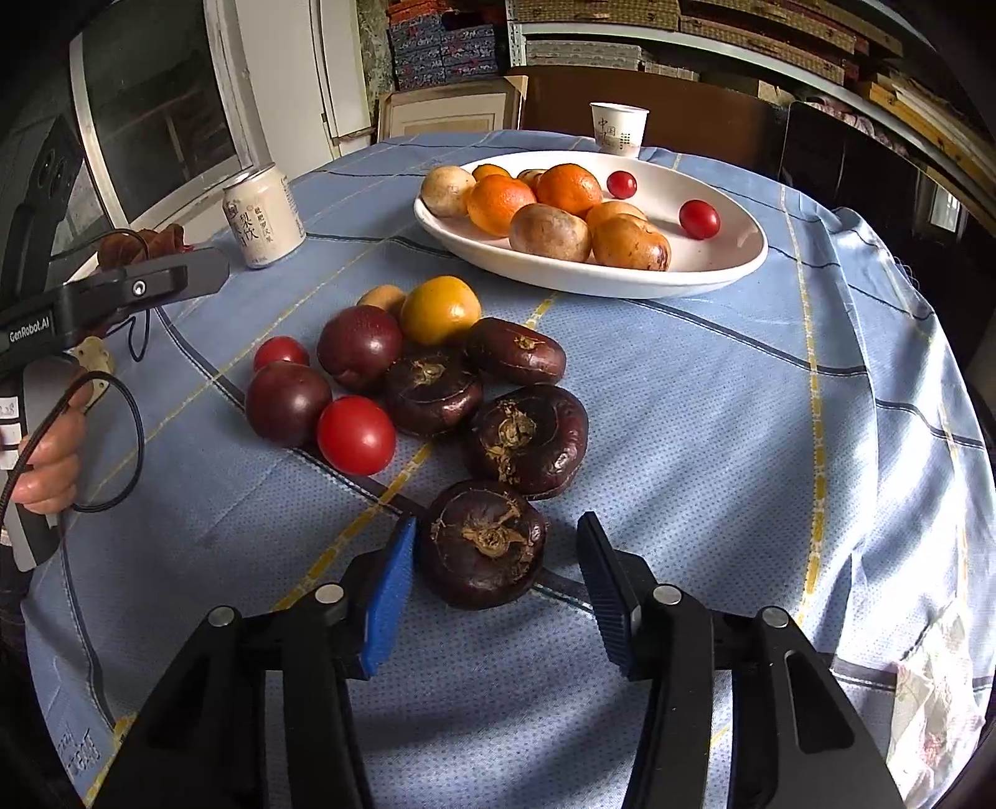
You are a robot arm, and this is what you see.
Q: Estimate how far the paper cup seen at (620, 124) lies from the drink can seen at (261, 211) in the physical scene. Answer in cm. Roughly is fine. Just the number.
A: 40
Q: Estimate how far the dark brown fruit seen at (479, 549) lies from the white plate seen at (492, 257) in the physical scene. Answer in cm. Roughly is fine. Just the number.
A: 14
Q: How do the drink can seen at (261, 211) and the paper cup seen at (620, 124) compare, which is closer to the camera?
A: drink can
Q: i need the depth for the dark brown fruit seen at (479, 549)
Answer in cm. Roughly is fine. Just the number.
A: 10
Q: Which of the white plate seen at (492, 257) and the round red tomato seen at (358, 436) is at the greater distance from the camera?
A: white plate
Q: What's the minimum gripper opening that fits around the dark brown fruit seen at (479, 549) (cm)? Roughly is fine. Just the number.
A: 4
